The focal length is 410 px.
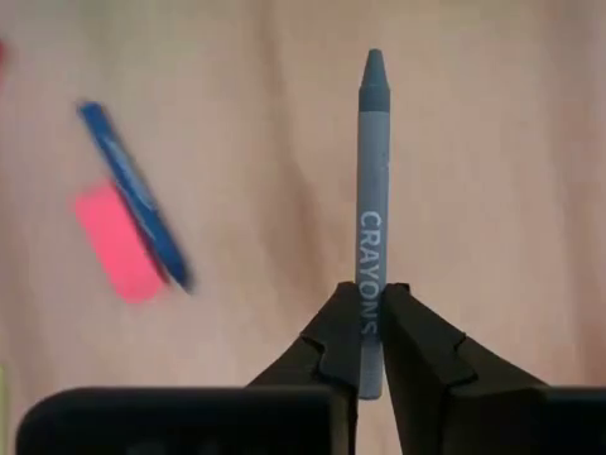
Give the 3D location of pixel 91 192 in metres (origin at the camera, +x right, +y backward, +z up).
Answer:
(-0.089, -0.181, 0.015)

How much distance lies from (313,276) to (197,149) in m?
0.073

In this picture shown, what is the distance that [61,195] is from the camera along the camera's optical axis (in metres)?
0.182

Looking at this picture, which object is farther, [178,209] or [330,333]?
[178,209]

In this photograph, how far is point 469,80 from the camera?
171 mm

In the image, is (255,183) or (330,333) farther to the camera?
(255,183)

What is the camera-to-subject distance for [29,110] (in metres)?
0.180

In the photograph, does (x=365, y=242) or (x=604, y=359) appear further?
(x=604, y=359)

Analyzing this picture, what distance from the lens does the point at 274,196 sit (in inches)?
7.02

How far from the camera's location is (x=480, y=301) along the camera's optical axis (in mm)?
177

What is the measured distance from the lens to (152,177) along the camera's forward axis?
180 mm

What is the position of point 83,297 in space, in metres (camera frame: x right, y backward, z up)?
(-0.095, -0.185, -0.031)

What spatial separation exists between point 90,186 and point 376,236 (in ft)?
0.443

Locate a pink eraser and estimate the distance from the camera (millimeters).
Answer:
(118, 258), 181 millimeters

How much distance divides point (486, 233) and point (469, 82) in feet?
0.216

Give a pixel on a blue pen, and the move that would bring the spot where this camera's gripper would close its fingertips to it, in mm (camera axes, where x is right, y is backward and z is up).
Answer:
(135, 192), offset (-89, -69, 34)

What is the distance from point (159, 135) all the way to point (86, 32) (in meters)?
0.051

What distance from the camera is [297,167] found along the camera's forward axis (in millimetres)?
177

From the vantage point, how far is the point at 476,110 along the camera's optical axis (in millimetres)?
172

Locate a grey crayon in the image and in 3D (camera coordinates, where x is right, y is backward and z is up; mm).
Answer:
[369, 188], at (17, -104, 10)
